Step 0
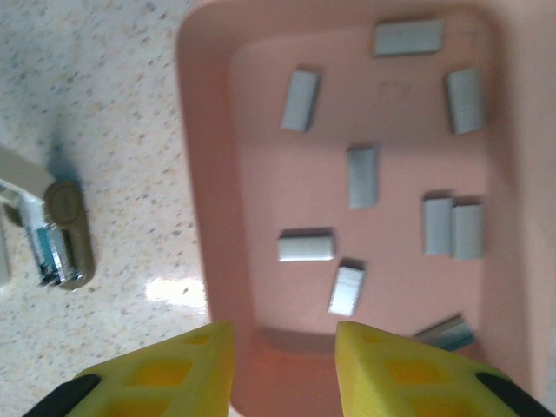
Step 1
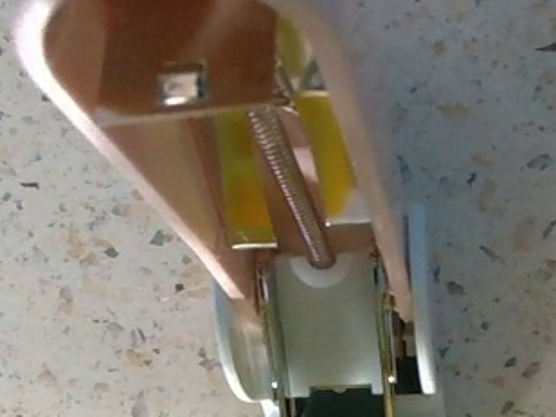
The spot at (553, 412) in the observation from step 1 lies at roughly 4.1 inches from the camera.
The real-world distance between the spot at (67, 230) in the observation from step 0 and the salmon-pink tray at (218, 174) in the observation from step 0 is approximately 3.8 inches.
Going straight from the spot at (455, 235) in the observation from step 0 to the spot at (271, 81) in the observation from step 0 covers 4.4 inches.
